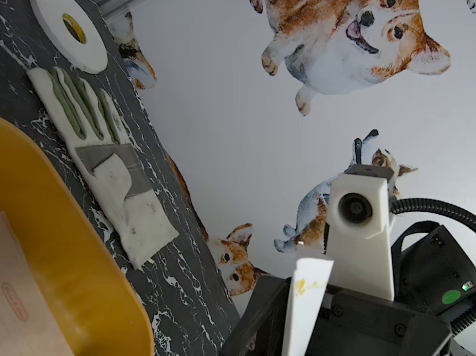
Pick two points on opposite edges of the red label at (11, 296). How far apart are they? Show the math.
Actual size: about 3.1 cm
Endpoints: (3, 283), (26, 320)
Size in pixels = sqrt((26 - 3)^2 + (320 - 283)^2) = 44 px
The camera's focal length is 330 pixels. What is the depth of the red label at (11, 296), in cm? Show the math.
Distance = focal length * actual size / size in pixels = 330 * 3.1 / 44 = 23.2 cm
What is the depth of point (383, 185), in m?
0.180
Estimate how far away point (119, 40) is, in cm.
65.1
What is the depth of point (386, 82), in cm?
62.8
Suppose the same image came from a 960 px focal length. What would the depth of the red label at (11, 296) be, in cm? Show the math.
Distance = focal length * actual size / size in pixels = 960 * 3.1 / 44 = 67.6 cm
